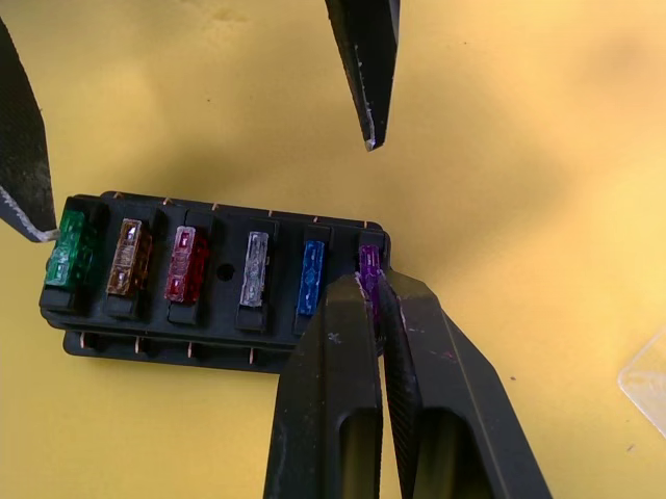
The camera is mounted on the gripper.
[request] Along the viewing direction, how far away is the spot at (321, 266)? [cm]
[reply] 12.1 cm or so.
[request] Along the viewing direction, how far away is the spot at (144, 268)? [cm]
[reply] 11.8 cm or so.
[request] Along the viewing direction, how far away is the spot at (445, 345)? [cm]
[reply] 6.9 cm or so.
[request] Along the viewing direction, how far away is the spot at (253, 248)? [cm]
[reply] 11.9 cm or so.
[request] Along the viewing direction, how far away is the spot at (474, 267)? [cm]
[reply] 14.6 cm or so.
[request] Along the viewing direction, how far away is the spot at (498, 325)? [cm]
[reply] 14.2 cm or so.
